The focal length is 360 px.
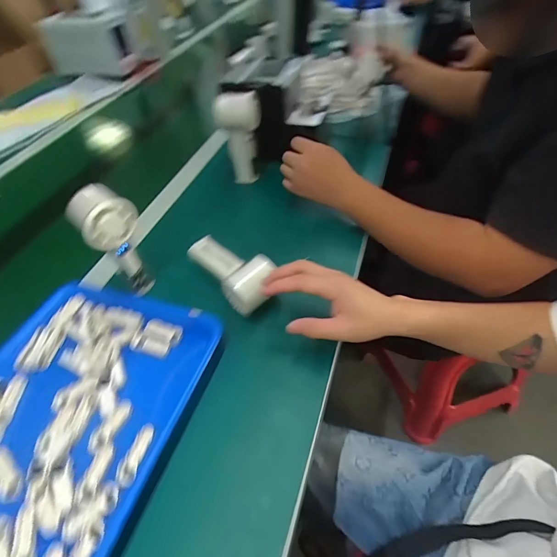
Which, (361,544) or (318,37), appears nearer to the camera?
(361,544)

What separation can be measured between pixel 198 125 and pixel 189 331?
127.3cm

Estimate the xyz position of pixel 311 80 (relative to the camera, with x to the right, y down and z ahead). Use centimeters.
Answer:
(8.4, -50.2, 90.8)

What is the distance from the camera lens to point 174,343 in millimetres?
440

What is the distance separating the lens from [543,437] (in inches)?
40.54

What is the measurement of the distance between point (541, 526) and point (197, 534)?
35.3cm

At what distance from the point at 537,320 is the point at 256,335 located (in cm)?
31.5

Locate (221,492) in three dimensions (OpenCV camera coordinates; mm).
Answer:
(-52, 195, 326)

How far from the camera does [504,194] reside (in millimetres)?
414

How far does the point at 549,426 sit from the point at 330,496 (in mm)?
906

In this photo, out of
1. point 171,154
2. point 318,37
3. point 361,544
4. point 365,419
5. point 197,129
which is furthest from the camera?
point 171,154

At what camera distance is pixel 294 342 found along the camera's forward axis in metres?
0.43

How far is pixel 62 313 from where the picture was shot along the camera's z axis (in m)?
0.47

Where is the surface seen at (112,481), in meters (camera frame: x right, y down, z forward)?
(-0.158, 0.193, 0.340)

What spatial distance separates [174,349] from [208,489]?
0.536 ft

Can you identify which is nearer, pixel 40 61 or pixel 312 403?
pixel 312 403

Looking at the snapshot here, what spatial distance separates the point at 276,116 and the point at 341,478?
0.57 meters

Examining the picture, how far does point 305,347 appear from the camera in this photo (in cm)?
42.9

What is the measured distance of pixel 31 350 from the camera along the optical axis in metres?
0.44

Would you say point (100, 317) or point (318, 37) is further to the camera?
point (318, 37)

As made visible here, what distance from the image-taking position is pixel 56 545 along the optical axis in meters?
0.31

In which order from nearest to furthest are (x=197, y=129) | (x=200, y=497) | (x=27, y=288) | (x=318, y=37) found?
(x=200, y=497), (x=27, y=288), (x=318, y=37), (x=197, y=129)

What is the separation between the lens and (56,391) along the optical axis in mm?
406
